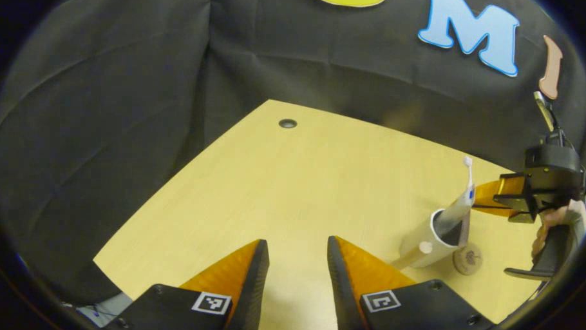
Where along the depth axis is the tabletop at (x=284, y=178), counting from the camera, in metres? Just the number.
0.455
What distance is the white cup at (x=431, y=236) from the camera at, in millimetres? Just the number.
251
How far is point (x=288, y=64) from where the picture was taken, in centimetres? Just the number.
71.1
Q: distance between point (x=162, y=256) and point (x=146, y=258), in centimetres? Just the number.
3.7
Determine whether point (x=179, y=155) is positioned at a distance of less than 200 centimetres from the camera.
Yep.
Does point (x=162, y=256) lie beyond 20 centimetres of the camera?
Yep.
